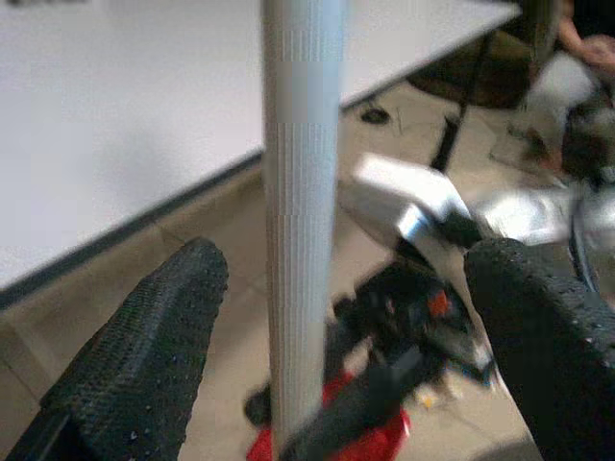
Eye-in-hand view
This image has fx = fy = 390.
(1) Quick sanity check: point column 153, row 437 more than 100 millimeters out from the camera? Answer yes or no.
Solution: No
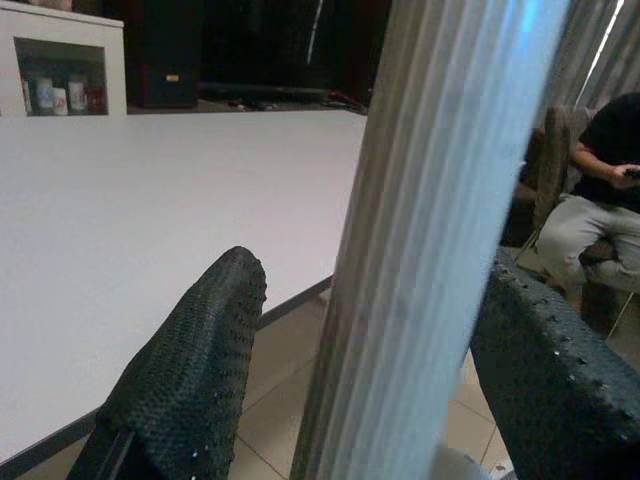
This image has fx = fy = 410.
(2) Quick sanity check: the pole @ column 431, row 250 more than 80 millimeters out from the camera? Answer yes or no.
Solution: No
